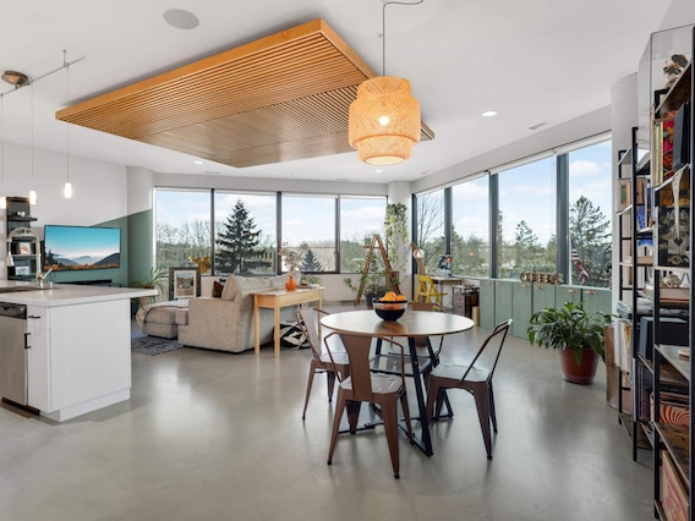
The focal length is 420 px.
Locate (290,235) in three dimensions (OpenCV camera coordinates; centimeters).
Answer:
(-130, -57, 944)

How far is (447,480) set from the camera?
7.34 ft

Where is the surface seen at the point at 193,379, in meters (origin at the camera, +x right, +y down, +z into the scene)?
(-1.48, 1.15, 3.98)

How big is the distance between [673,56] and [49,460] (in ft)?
13.2

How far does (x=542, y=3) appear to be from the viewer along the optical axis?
282cm

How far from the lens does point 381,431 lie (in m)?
2.85

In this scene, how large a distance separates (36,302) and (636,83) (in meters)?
5.32

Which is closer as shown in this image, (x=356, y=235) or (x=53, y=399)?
(x=53, y=399)

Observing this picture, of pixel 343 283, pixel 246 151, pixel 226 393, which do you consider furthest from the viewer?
pixel 343 283

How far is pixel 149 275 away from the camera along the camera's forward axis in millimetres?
8176

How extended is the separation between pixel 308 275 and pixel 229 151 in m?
3.69

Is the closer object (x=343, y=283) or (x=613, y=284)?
(x=613, y=284)

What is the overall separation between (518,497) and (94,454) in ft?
7.97

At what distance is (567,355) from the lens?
3925 millimetres

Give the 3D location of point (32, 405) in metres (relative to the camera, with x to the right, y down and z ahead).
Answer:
(-2.32, 1.07, 3.02)

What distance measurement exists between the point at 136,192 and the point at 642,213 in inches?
315

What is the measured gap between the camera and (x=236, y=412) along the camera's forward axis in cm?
315

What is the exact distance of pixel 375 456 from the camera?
2.48m

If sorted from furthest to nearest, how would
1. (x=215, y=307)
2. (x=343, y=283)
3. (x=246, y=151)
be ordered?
1. (x=343, y=283)
2. (x=246, y=151)
3. (x=215, y=307)

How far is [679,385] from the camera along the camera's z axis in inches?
83.3

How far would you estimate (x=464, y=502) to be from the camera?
2.05 m

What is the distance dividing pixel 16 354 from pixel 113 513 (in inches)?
72.1

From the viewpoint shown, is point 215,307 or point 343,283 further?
point 343,283
